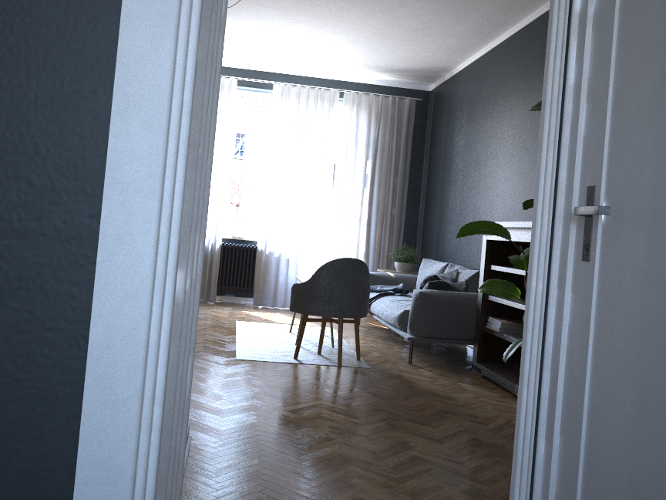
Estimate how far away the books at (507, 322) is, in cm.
507.7
